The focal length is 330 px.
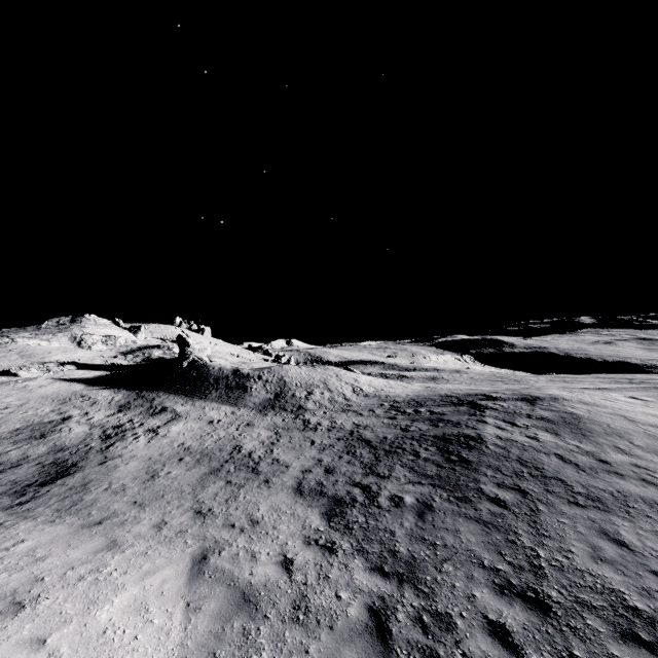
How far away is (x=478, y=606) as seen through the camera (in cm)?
584

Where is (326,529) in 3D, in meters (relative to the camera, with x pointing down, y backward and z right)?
(5.17, -8.47, -0.07)

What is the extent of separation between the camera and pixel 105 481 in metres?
12.4

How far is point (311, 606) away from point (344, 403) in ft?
64.4

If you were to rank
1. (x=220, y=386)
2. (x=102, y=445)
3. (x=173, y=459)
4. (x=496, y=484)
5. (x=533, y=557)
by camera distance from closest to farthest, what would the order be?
(x=533, y=557), (x=496, y=484), (x=173, y=459), (x=102, y=445), (x=220, y=386)

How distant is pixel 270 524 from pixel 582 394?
23.3 metres

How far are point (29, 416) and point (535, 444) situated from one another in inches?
1181

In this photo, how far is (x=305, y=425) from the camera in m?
19.8

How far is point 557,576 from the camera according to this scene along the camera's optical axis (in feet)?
20.9

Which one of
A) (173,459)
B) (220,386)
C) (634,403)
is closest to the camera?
(173,459)

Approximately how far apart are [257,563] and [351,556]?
6.78 ft

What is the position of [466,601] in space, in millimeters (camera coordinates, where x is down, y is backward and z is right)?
(4933, -5945, 2480)

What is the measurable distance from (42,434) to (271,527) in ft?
61.9

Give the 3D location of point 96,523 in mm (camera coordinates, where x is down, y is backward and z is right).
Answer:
(5459, -9219, -6525)

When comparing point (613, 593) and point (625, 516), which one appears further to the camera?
point (625, 516)

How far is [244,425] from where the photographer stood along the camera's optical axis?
800 inches

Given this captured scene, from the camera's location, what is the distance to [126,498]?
10.9m

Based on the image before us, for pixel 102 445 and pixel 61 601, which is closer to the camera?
pixel 61 601

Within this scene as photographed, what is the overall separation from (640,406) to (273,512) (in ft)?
73.3

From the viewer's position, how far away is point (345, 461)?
13.1m

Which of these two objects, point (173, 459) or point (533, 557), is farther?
point (173, 459)

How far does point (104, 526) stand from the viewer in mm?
9023

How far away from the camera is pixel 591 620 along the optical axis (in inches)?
214
